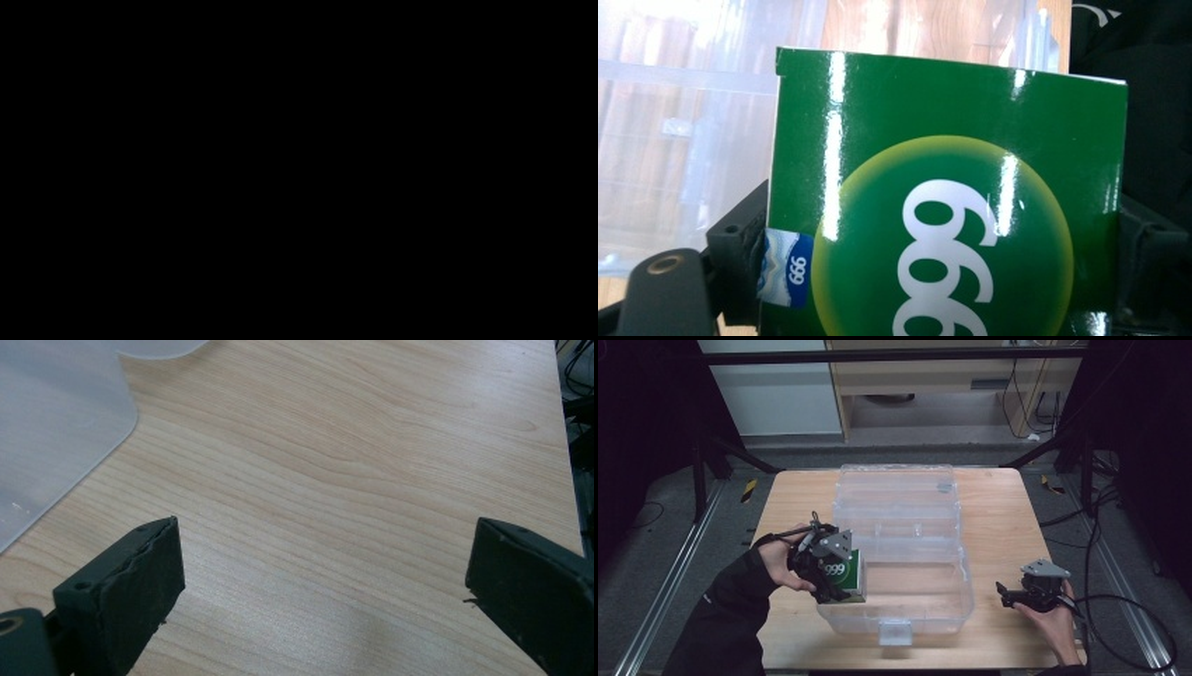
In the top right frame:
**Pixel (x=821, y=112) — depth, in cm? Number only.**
7

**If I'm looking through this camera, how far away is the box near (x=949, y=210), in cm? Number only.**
7

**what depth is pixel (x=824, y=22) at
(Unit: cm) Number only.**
29

